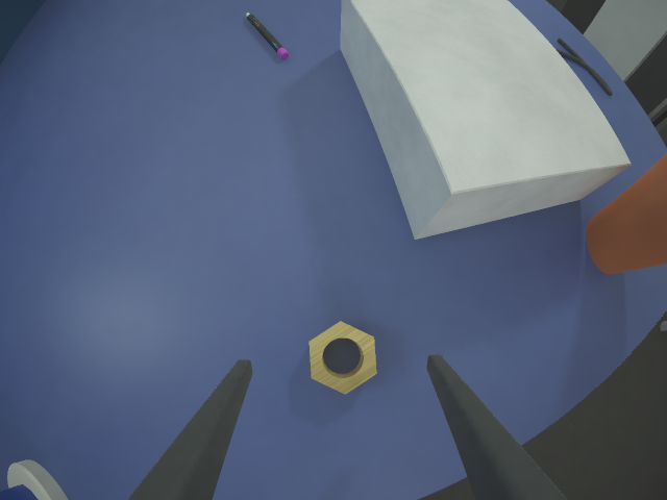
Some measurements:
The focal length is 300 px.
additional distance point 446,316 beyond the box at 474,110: 0.034 m
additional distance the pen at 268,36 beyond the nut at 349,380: 0.083 m
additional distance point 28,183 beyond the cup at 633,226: 0.066 m
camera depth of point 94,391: 0.144 m
